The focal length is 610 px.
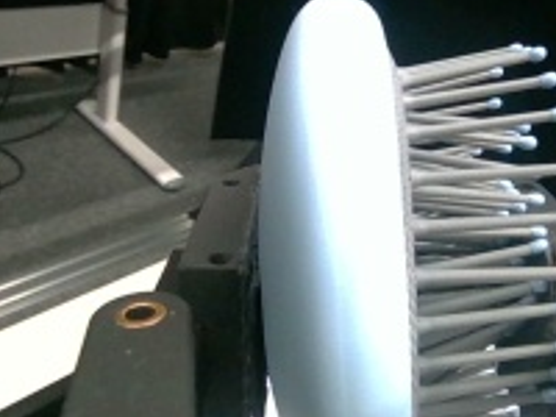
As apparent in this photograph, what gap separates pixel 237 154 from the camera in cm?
193.3

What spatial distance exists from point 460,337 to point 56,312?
1.479 feet

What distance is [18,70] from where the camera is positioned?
6.705ft

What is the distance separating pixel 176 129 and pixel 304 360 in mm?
1952

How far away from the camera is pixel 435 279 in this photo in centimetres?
8.2

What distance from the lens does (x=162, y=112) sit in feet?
6.692

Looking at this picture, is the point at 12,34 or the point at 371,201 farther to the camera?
the point at 12,34

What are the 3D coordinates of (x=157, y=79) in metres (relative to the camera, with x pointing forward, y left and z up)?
(2.205, 0.436, 0.471)

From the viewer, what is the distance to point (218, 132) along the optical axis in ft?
5.714

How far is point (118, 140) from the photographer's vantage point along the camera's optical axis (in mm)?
1808

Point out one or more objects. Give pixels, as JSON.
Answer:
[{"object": "grey bristles", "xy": [482, 262]}]

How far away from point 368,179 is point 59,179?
1694mm

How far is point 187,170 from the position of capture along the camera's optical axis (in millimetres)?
1804

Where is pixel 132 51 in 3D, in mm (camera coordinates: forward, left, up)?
(2229, 533, 578)

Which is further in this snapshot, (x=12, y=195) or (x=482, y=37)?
(x=12, y=195)

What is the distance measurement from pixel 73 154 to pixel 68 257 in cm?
41.9

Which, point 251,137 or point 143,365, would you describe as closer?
point 143,365

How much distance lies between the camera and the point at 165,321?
0.074 m
